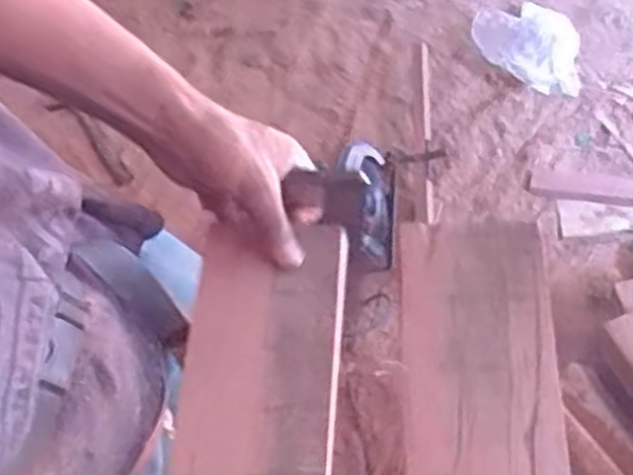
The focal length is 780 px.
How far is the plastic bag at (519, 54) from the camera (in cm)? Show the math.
Endpoints: (471, 40), (580, 40)
Real span: about 20.7 cm
Apparent span = 580 - 471 = 109 px
Depth = focal length * real span / apparent span = 780 * 20.7 / 109 = 148.1 cm
